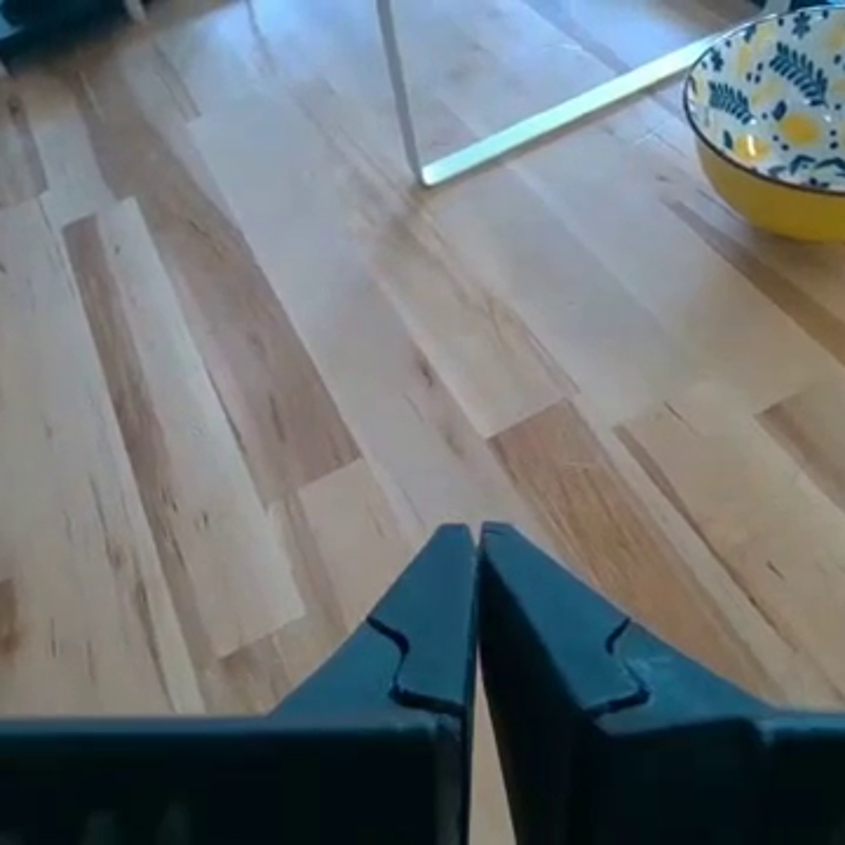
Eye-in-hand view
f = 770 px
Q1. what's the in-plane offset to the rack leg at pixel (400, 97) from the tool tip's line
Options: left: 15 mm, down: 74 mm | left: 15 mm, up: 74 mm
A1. left: 15 mm, up: 74 mm

